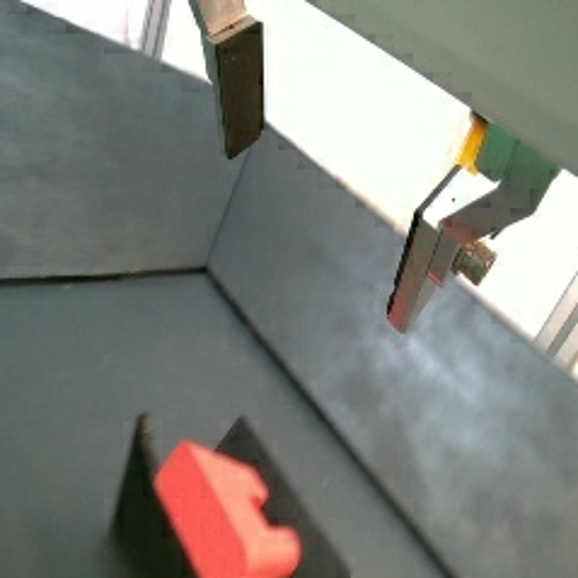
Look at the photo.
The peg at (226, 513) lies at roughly 18.5 cm from the camera.
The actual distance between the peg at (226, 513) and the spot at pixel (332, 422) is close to 23.2 cm.
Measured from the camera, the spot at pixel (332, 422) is 40.2 cm away.
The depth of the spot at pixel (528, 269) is 48.6 cm.
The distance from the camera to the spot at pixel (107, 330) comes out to 36.3 cm.
